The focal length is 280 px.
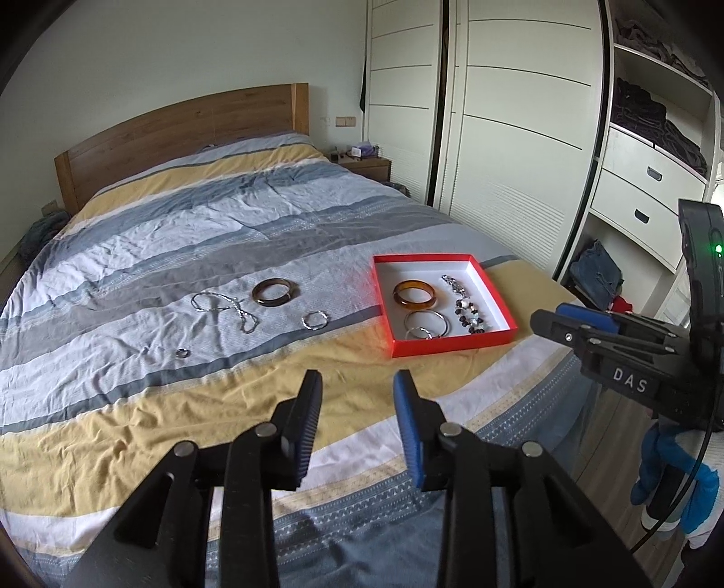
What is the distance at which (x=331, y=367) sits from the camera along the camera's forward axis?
364 millimetres

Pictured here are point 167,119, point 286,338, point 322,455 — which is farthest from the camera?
point 167,119

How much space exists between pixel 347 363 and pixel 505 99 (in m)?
1.360

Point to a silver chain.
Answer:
[224,305]

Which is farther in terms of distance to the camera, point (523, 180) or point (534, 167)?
point (523, 180)

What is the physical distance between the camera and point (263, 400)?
1.051 ft

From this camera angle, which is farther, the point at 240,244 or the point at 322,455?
the point at 240,244

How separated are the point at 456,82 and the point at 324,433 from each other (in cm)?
166.1

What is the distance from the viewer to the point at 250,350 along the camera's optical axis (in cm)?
38.1

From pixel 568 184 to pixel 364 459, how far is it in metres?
1.231

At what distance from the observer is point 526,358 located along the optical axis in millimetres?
369

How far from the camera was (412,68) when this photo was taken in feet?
4.091

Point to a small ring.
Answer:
[182, 353]

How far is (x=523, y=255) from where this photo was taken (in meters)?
1.182

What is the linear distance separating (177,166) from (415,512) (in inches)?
65.77

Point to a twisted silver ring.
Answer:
(315, 320)

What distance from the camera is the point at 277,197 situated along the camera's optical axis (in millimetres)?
884

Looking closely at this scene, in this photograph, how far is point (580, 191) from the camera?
79.2cm

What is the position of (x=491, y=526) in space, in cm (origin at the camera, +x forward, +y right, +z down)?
(4.5, 3.2, 5.3)

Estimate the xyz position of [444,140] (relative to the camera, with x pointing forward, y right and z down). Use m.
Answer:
(1.353, 0.500, -0.946)

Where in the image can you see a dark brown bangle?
(275,292)
